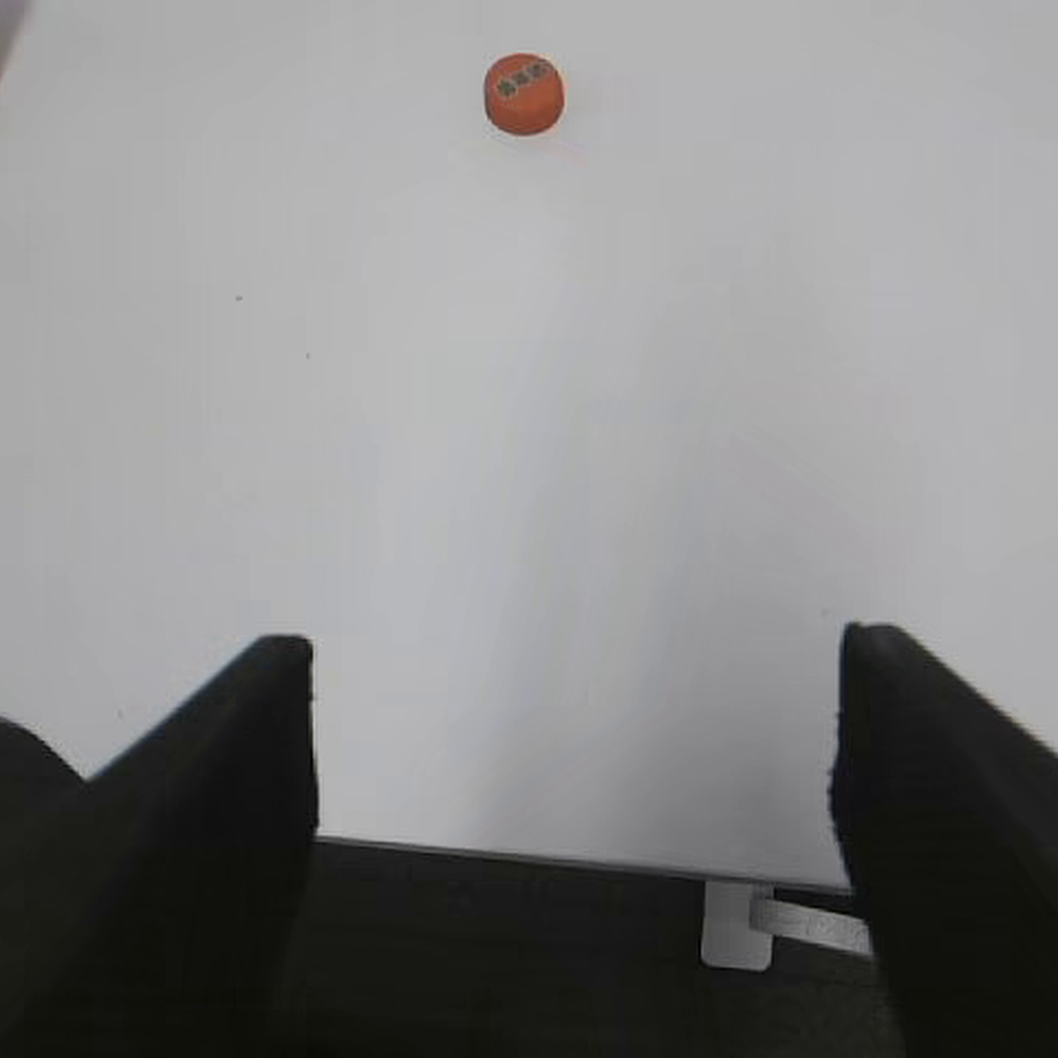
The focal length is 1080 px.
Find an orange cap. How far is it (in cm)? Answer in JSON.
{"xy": [523, 82], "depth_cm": 39.7}
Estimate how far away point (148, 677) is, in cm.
31.4
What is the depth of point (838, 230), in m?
0.39
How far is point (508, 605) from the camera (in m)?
0.33
